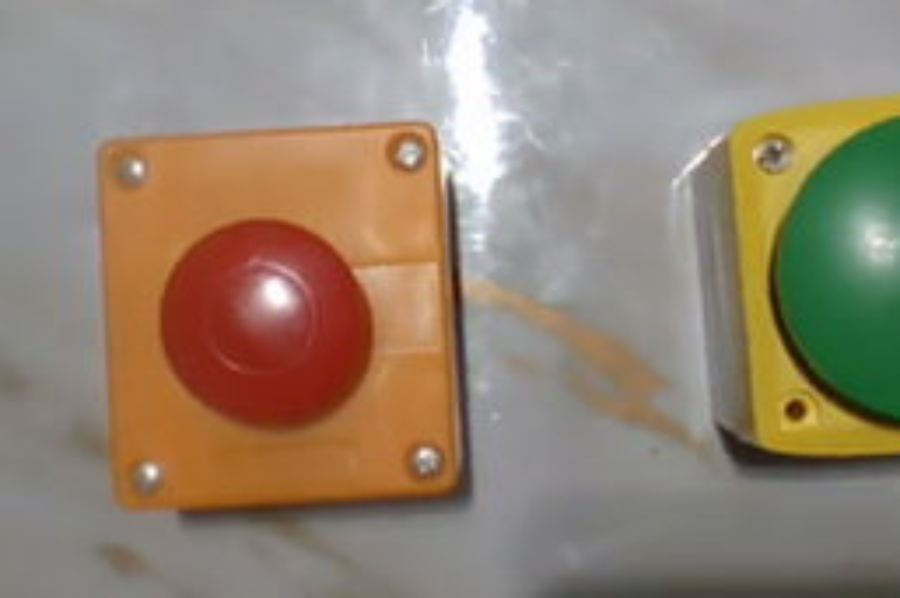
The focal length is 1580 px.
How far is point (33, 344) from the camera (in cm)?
39.3
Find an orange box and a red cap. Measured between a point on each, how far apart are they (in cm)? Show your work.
Orange box: at (348, 183), depth ≈ 33.0 cm
Red cap: at (271, 323), depth ≈ 30.5 cm
Offset across the image ≈ 3.1 cm
Depth offset = 33.0 - 30.5 = 2.5 cm
Straight-line distance = √(offset across the image² + depth offset²) = √(3.1² + 2.5²) = 4.0 cm
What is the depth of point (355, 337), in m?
0.310
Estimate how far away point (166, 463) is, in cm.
32.8
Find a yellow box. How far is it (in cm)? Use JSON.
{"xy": [782, 414], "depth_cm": 32.7}
